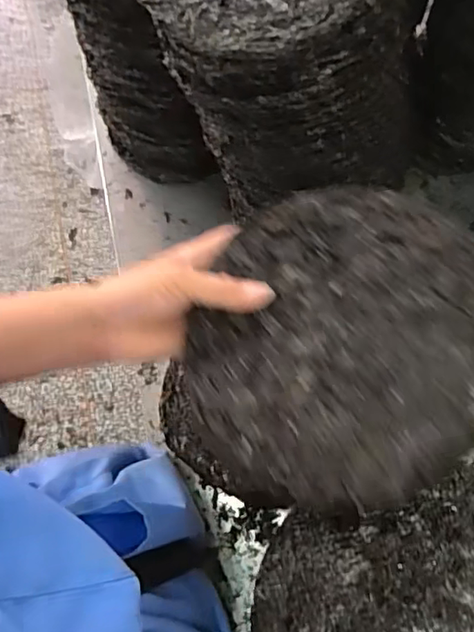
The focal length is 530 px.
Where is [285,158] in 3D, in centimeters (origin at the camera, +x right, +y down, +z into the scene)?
(4.9, -14.3, 49.2)

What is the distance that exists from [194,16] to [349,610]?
16.79 inches

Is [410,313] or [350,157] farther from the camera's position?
[350,157]

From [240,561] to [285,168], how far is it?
0.415 m

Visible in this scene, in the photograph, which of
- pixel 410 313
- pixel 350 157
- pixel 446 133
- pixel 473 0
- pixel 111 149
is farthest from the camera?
pixel 111 149

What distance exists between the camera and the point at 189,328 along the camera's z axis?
1.204ft

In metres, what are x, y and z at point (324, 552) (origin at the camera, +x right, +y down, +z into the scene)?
(0.059, 0.155, 0.340)

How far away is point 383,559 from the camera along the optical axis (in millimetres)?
328

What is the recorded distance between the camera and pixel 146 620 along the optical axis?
33.8 cm

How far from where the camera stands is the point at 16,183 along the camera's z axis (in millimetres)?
1867

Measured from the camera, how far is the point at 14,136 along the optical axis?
195.6 cm

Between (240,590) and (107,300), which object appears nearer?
(107,300)

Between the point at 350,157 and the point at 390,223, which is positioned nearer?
the point at 390,223

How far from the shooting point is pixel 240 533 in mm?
592

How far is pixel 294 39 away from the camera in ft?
1.250

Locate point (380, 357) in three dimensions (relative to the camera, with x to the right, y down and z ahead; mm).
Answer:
(87, 25, 309)

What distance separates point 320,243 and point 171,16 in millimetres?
211

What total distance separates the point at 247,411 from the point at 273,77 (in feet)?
0.828

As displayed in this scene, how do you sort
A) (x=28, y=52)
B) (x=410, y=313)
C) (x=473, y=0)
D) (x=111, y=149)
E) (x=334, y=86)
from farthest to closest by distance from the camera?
(x=28, y=52) > (x=111, y=149) > (x=473, y=0) > (x=334, y=86) > (x=410, y=313)

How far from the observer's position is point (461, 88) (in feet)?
2.179

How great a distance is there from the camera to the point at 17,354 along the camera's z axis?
357 millimetres

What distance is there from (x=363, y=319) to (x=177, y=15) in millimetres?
271

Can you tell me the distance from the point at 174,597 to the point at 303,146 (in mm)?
372
